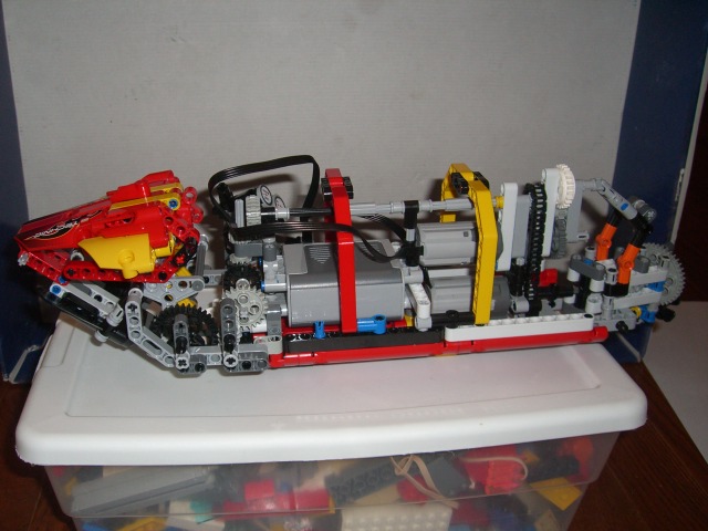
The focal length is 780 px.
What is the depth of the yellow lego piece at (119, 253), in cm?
40.2
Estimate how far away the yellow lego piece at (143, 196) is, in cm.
40.6
